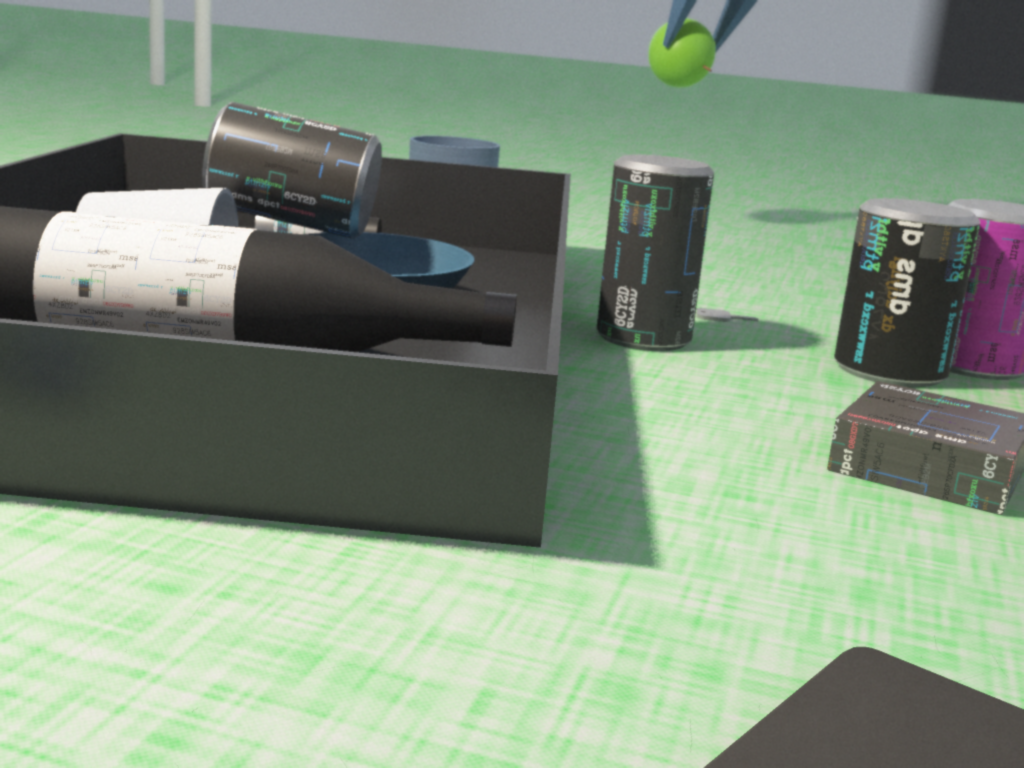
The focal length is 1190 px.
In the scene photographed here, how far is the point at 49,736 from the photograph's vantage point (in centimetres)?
34.6

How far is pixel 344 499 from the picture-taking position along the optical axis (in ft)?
1.611

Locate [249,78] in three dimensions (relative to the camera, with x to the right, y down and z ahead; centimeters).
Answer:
(-59.5, -69.2, 269.9)

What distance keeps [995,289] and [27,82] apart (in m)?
1.921

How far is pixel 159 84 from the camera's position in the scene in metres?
2.362

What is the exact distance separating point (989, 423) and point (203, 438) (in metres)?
0.388

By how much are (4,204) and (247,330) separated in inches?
11.81

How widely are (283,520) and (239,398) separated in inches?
2.17

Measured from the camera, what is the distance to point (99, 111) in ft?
6.052

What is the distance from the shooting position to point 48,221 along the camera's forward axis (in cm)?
66.2

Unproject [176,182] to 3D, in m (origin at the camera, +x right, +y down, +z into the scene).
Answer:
(-0.298, -0.179, 1.058)

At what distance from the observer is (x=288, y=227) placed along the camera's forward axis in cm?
93.4

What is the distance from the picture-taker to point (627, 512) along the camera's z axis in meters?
0.535

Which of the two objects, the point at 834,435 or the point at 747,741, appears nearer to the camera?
the point at 747,741

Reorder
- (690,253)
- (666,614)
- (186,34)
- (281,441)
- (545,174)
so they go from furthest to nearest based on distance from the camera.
(186,34)
(545,174)
(690,253)
(281,441)
(666,614)

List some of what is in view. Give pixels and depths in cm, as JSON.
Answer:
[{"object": "can", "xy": [654, 251], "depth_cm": 77.0}]

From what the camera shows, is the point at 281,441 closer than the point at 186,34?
Yes

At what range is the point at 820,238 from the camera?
127.5cm
